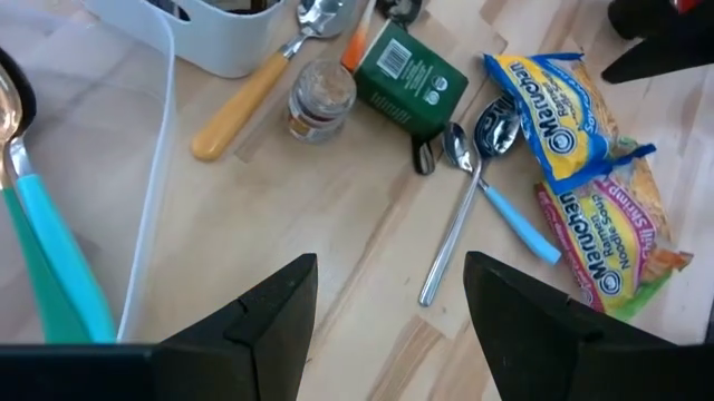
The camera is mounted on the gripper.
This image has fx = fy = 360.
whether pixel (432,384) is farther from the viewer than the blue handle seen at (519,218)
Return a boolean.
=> false
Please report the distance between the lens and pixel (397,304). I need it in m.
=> 0.273m
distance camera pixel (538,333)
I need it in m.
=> 0.070m
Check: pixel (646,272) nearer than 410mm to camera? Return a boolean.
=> true
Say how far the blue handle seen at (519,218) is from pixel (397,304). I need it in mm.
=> 135mm
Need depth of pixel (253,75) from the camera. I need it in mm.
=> 267mm
